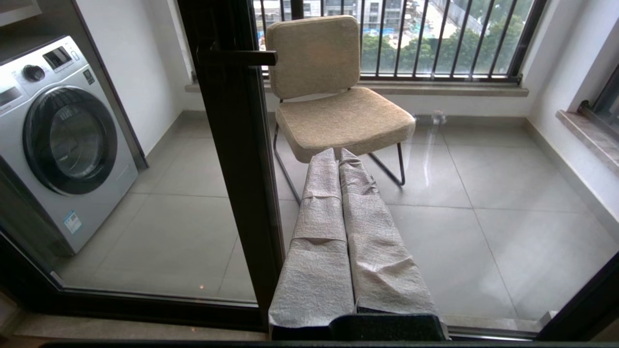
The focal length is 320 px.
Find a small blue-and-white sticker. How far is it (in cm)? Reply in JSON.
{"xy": [71, 221], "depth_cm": 137.3}
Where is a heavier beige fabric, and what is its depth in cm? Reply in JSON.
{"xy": [351, 120], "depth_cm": 155.2}
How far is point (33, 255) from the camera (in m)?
1.132
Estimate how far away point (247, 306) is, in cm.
115.1
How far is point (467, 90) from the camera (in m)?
1.977
